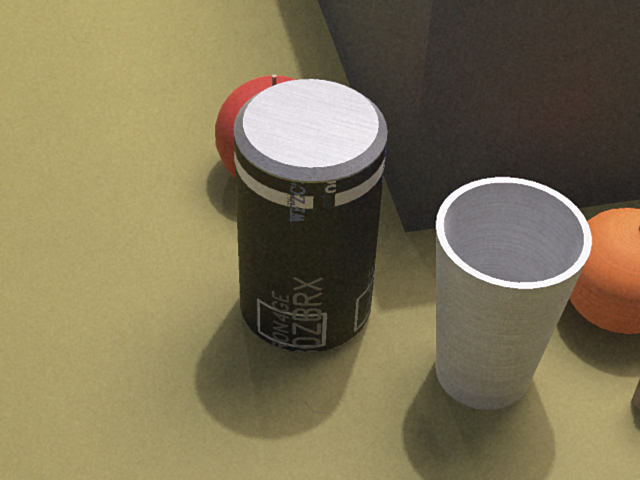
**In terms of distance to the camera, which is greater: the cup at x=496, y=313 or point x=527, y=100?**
point x=527, y=100

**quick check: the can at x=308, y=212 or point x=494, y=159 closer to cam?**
The can at x=308, y=212 is nearer the lens.

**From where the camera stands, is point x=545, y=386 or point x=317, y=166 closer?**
Point x=317, y=166 sits closer.

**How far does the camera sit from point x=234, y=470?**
It's about 498 millimetres away.

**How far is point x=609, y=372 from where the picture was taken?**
I'd say 541 millimetres.

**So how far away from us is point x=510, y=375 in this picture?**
It's roughly 501 millimetres from the lens.

